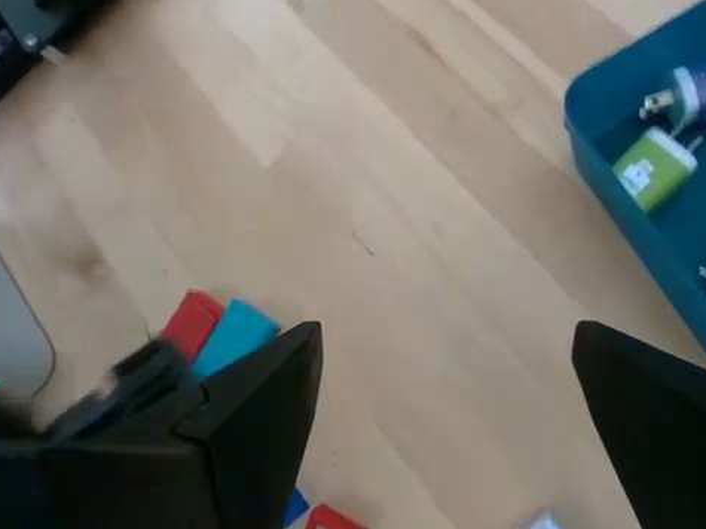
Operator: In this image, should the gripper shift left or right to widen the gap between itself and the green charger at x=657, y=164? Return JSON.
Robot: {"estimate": "left"}
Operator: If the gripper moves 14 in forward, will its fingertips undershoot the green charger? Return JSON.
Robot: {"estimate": false}
